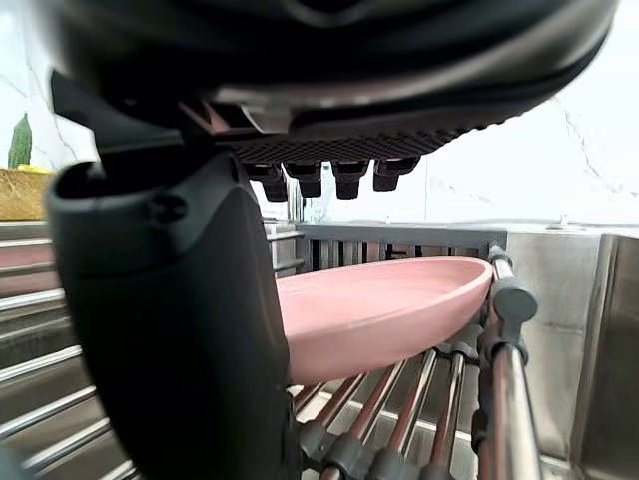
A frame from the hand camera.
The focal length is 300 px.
closest between the point at (563, 74) and the point at (385, 449) ... The point at (563, 74)
camera-nearest of the point at (255, 305) and the point at (344, 454) ... The point at (255, 305)
distance from camera to the point at (532, 218) ... 37 cm
depth of the point at (322, 136) ... 7 cm
